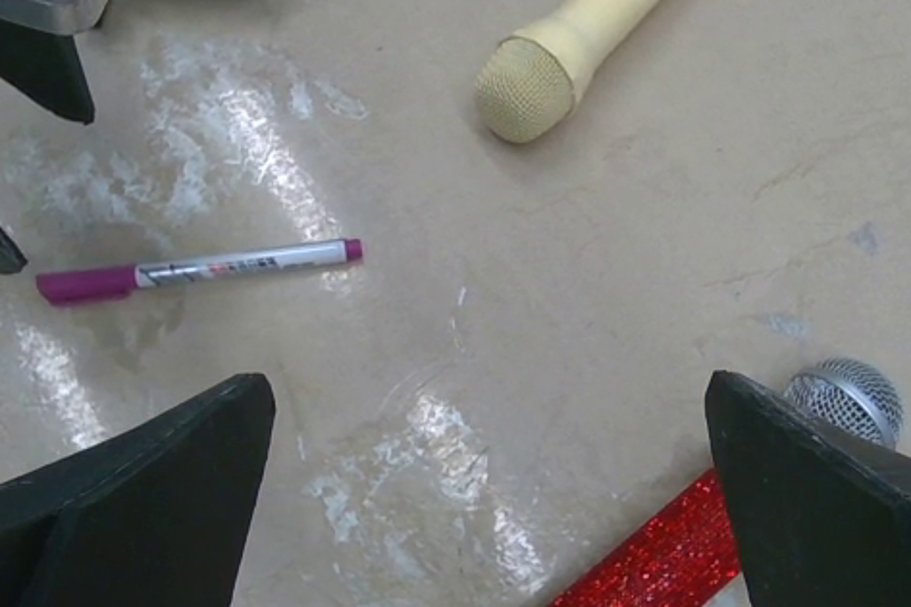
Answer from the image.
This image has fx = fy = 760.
Give the straight-line distance between the marker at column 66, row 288 and the tool tip.
Answer:
10 in.
